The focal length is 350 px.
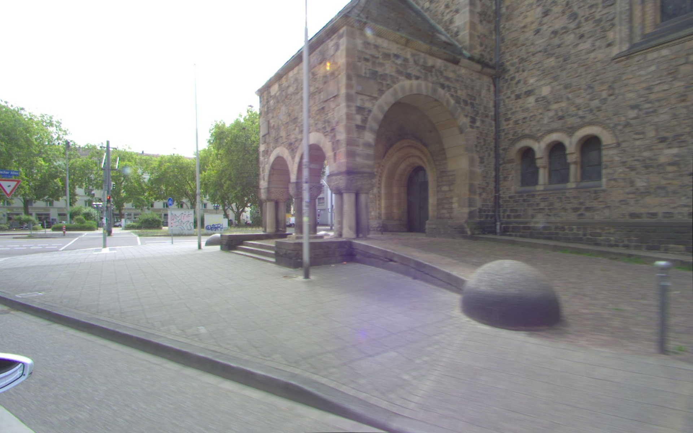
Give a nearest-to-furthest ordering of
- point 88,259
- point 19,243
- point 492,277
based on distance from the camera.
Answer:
point 492,277 < point 88,259 < point 19,243

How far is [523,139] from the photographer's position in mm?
13048

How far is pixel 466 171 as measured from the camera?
13129 millimetres

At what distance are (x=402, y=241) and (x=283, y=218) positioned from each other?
554 cm

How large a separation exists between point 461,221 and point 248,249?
7.96m

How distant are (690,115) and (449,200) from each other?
6997 millimetres

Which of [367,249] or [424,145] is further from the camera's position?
[424,145]

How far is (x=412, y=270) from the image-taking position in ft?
25.0

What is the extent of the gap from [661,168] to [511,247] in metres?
4.36

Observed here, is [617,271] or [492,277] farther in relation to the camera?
[617,271]

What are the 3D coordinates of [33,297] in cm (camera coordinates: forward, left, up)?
(671, 594, -135)

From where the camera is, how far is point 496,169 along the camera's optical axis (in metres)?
13.9

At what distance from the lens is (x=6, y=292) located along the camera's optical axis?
715cm

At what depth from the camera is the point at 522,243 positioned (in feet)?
36.9

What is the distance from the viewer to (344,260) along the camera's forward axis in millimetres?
9858

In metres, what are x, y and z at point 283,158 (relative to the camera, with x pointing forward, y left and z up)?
(14.35, 2.58, 2.50)

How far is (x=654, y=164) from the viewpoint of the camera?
9.94 meters

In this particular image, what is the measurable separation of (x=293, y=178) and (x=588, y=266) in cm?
927

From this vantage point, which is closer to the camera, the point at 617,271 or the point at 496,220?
the point at 617,271

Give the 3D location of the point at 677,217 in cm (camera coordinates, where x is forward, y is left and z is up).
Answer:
(951, -888, 16)

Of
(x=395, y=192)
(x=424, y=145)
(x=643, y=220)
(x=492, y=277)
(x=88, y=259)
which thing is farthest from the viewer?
(x=395, y=192)

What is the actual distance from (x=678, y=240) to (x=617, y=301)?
6.20 m

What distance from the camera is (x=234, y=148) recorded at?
184 ft
